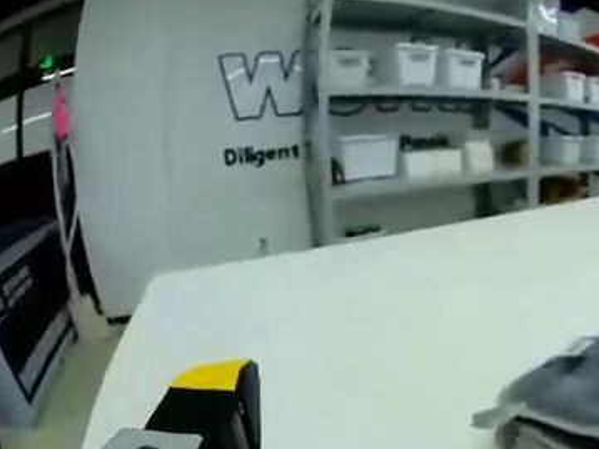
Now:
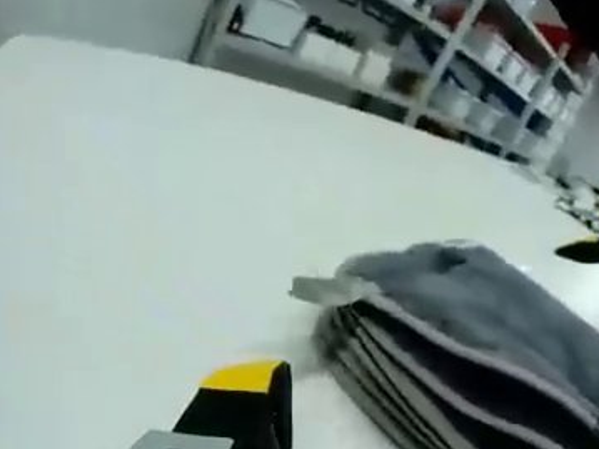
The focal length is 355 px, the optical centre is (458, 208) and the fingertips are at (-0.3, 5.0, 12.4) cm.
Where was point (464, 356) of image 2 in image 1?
[580, 433]
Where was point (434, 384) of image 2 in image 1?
out of view
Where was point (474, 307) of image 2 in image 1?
[591, 392]
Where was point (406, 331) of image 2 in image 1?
[545, 426]
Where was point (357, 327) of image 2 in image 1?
[519, 430]
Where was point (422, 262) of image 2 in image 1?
[555, 371]
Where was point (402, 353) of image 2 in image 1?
[547, 438]
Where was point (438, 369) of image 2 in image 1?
[570, 444]
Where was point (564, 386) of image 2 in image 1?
out of view
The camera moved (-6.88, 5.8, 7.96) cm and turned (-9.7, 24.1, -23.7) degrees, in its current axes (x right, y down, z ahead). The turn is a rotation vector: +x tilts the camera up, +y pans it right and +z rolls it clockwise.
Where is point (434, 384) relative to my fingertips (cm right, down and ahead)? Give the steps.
Match in image 1: out of view, so can't triangulate
Depth ≈ 14.1 cm
Right of the camera ≈ -1.0 cm
Down from the camera ≈ 7.7 cm
Offset = (right, down, depth) - fingertips = (-1.0, 7.7, 14.1) - (-0.3, 5.0, 12.4) = (-0.7, 2.7, 1.7) cm
Is that point where the fingertips would close? no
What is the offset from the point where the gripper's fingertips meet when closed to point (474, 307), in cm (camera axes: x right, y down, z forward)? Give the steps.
Match in image 1: (591, 392)
Lens distortion: too large to triangulate
Depth ≈ 18.8 cm
Right of the camera ≈ 0.9 cm
Down from the camera ≈ 5.4 cm
Offset = (right, down, depth) - fingertips = (0.9, 5.4, 18.8) - (-0.3, 5.0, 12.4) = (1.2, 0.4, 6.4) cm
Is that point where the fingertips would close? no
